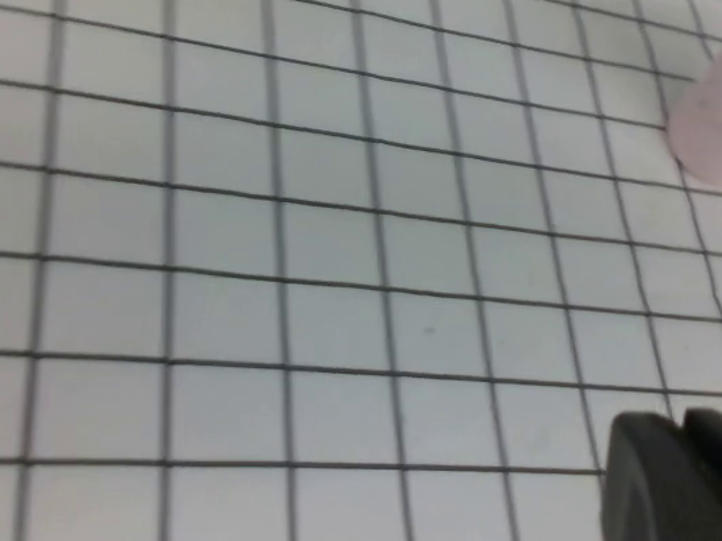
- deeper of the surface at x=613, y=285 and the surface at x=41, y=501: surface at x=613, y=285
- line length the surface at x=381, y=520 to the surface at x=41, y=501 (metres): 0.141
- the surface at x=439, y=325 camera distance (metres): 0.415
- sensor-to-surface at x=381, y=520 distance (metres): 0.362
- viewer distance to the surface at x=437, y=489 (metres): 0.377
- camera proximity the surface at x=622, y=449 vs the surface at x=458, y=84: surface at x=622, y=449
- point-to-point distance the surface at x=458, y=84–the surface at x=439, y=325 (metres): 0.160
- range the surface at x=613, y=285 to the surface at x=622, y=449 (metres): 0.380
